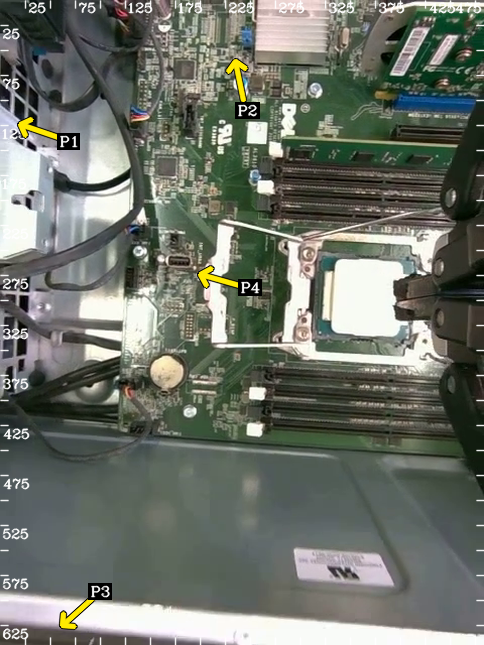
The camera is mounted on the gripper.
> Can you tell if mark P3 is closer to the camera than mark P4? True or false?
true
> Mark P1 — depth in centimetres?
23.1
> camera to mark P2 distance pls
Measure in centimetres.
23.5
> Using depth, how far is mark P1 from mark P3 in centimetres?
24.9
